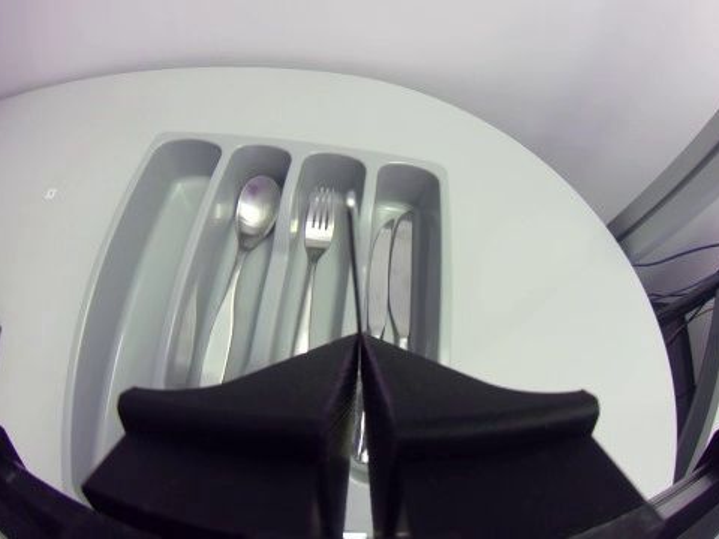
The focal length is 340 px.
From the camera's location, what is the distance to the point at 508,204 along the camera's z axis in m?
0.360

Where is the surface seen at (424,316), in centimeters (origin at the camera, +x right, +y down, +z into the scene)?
(5.2, 3.8, 26.8)

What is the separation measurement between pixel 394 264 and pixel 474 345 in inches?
4.01

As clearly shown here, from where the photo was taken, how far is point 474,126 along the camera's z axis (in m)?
0.414

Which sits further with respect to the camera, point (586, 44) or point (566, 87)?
point (566, 87)

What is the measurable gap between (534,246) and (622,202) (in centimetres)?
52.2

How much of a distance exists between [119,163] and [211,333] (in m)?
0.257

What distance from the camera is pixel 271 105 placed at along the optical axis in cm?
38.6

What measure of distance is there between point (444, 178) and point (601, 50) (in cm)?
37.1

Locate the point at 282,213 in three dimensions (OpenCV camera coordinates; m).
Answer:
(-0.062, -0.044, 0.264)

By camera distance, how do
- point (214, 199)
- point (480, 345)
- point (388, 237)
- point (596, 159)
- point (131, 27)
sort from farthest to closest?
point (596, 159)
point (131, 27)
point (388, 237)
point (480, 345)
point (214, 199)

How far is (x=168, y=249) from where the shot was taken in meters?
0.288

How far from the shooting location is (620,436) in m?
0.251

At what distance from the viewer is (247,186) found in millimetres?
296

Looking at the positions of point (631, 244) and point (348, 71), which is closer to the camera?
point (631, 244)

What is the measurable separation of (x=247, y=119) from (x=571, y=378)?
1.519 ft

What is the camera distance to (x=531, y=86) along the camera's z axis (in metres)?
0.422

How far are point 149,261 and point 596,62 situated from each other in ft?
2.091

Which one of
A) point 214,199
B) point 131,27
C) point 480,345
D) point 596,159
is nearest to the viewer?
point 214,199

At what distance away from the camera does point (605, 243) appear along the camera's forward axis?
0.358m

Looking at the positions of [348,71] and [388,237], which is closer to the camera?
[388,237]

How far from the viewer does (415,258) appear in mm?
307

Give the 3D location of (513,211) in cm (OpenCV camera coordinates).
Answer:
(17.5, -6.4, 35.6)
